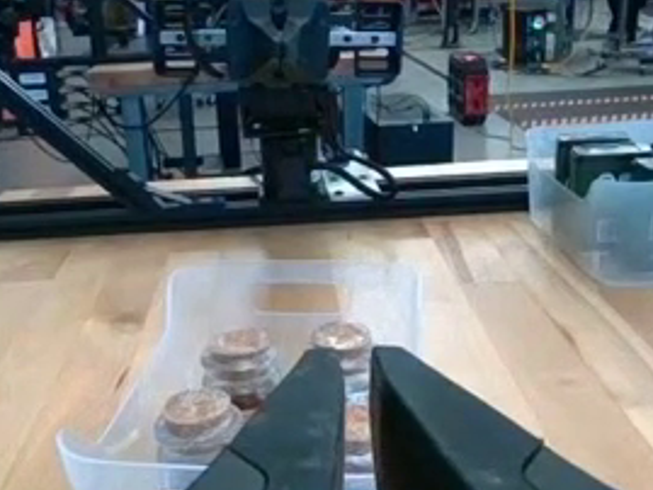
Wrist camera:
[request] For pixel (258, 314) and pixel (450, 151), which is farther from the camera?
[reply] Pixel (450, 151), I'd say.
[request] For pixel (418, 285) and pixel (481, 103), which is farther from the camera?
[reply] Pixel (481, 103), I'd say.
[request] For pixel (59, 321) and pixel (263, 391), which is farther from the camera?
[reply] Pixel (59, 321), I'd say.
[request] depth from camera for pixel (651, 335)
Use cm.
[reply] About 52.0cm from the camera.
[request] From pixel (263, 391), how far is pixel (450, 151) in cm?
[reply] It comes to 221.2cm.
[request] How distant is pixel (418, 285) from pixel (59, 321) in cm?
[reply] The distance is about 26.8cm.
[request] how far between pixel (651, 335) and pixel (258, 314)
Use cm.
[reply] approx 26.0cm
